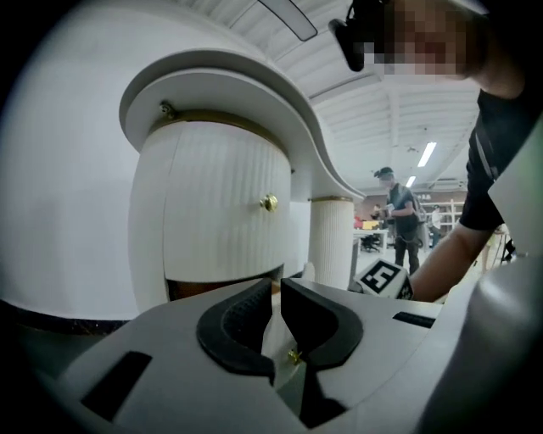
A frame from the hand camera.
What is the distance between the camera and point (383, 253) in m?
2.957 metres
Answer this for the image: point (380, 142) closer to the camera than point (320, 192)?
Nope
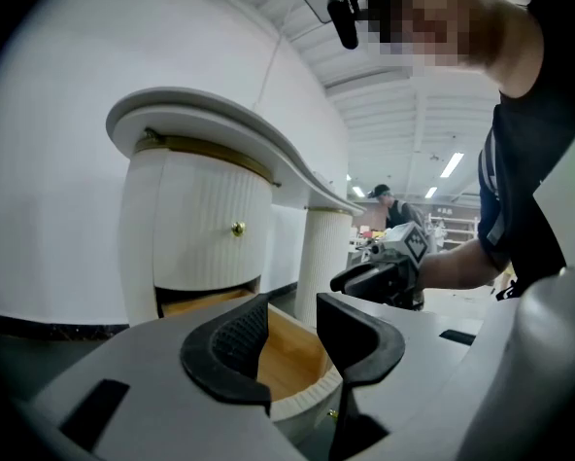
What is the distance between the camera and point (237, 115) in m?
0.169 metres
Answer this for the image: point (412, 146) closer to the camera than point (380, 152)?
Yep
